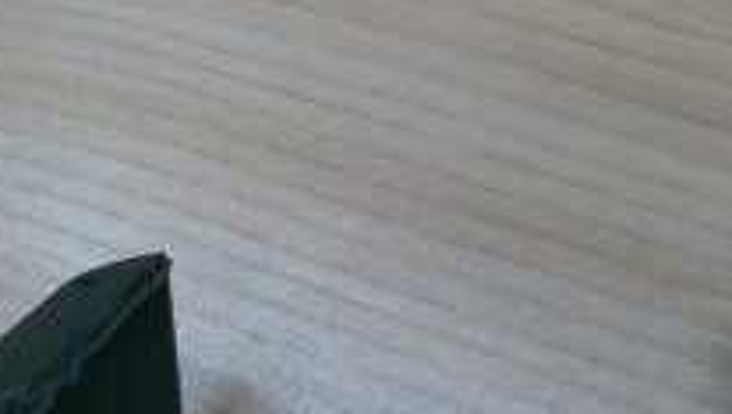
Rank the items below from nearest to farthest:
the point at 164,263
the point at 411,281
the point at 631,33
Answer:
the point at 164,263, the point at 411,281, the point at 631,33

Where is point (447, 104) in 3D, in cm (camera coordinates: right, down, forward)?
(1.4, -1.8, 13.5)

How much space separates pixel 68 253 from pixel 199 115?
0.106ft

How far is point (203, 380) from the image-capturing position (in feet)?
0.371

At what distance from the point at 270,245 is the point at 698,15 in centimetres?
8.8

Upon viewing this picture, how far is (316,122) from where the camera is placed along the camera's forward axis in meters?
0.135

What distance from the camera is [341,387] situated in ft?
0.362

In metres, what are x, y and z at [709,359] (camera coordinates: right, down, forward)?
(0.049, 0.022, 0.107)

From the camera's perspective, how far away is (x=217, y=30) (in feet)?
0.487

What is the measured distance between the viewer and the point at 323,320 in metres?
0.116

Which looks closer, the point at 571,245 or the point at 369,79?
the point at 571,245

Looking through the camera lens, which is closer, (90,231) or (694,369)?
(694,369)

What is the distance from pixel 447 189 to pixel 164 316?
0.180 ft

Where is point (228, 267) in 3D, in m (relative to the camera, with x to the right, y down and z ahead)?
(-0.021, 0.010, 0.122)

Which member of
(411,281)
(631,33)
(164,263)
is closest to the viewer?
(164,263)

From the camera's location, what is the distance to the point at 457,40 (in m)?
0.142

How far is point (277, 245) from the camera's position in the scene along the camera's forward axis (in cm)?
12.3

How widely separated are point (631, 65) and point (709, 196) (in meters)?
0.029

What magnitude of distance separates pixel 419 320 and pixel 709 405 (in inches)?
1.68

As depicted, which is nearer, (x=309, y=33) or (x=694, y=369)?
(x=694, y=369)

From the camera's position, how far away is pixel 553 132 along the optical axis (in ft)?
0.425

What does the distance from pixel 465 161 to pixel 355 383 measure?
4.2 cm

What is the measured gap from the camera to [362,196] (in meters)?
0.127
